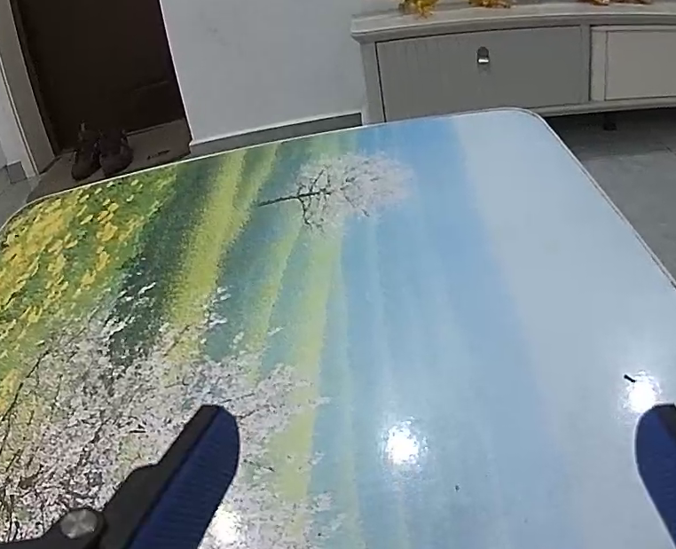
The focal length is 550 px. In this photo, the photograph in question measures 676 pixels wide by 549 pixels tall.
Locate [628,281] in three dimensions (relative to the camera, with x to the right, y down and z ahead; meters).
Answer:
(0.160, 0.005, 0.271)

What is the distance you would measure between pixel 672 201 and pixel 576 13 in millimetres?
562

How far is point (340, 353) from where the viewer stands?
0.905 feet

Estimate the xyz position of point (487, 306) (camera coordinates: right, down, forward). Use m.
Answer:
(0.079, 0.017, 0.281)

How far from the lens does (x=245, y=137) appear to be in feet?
5.72

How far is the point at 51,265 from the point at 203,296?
188 mm

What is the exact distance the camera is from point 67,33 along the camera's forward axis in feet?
6.91

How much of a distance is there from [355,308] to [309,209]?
0.419 ft

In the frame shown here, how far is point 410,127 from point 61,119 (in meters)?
2.41

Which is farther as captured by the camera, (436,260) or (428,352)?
(436,260)

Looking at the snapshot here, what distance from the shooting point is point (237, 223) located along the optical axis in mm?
414

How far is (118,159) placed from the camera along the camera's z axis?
78.33 inches

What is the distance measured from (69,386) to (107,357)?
31mm

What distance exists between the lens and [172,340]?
31.2 centimetres

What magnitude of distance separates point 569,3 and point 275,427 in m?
1.54

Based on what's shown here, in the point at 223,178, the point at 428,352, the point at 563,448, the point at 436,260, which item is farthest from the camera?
the point at 223,178

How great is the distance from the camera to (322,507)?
205 millimetres

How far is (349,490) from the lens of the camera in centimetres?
20.9

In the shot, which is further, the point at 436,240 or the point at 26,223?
the point at 26,223

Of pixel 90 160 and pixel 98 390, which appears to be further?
pixel 90 160

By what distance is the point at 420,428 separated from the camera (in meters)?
0.23

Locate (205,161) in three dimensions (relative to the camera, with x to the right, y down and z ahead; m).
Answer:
(-0.137, -0.112, 0.536)

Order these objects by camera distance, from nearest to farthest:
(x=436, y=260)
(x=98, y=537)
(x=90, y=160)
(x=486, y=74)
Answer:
(x=98, y=537) < (x=436, y=260) < (x=486, y=74) < (x=90, y=160)
